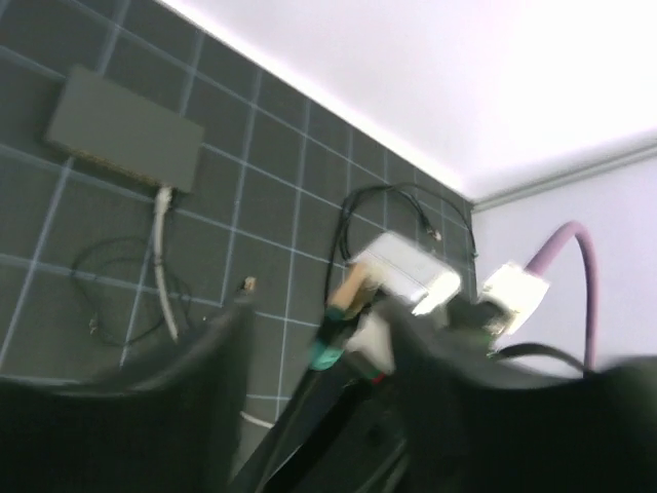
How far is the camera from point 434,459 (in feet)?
0.33

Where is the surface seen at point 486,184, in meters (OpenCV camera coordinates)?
(0.395, -0.162, 1.013)

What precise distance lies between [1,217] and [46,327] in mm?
115

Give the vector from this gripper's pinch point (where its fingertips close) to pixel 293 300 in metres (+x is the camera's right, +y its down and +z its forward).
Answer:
(-0.051, 0.059, 0.453)

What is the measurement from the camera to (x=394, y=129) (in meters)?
0.83

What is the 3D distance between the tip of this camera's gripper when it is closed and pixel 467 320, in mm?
60

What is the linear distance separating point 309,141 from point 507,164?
0.50 meters

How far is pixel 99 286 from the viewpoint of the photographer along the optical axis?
43.1cm

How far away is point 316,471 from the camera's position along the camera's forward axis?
15.8 cm

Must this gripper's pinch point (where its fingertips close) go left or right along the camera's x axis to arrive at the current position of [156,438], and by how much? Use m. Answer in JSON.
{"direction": "left", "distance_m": 0.028}

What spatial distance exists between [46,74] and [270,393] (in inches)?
18.37

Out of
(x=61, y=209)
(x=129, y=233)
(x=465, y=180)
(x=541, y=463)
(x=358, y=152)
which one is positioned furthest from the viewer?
(x=465, y=180)

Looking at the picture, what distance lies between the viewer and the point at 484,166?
0.94 meters

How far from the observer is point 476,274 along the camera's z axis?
3.306ft

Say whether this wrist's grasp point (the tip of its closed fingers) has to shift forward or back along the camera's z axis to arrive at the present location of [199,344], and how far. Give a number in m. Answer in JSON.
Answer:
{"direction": "back", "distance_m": 0.051}

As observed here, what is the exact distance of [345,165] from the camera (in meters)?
0.76

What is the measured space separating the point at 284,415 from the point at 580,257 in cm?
91.6

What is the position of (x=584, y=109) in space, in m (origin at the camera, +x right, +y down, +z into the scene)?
(0.482, -0.263, 0.753)

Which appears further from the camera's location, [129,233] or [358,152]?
[358,152]

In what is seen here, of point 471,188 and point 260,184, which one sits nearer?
point 260,184

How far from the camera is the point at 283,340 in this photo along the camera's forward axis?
0.57 meters

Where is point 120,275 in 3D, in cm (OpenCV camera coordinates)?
(-23.4, 3.0, 44.9)

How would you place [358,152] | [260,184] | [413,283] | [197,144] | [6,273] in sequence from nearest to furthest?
[413,283] < [6,273] < [197,144] < [260,184] < [358,152]

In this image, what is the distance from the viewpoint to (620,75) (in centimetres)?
67.6

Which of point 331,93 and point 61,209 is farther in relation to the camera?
point 331,93

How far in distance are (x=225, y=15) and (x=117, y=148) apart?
0.29 metres

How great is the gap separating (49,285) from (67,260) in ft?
0.10
